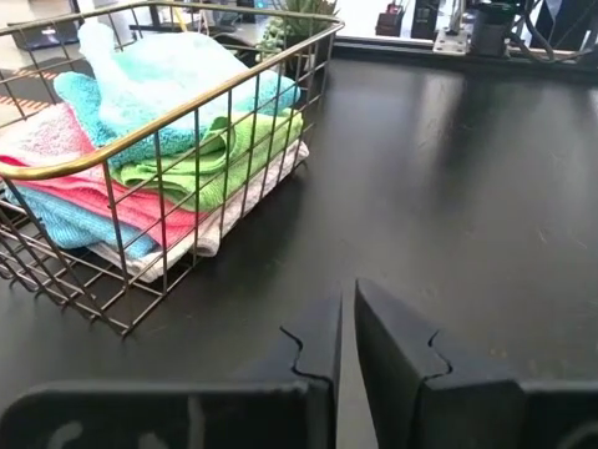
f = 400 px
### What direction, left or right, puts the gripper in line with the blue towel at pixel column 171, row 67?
left

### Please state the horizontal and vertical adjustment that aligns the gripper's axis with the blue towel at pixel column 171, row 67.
12.0 centimeters to the left, then 6.6 centimeters up

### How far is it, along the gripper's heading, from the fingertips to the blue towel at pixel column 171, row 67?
23.9 centimeters

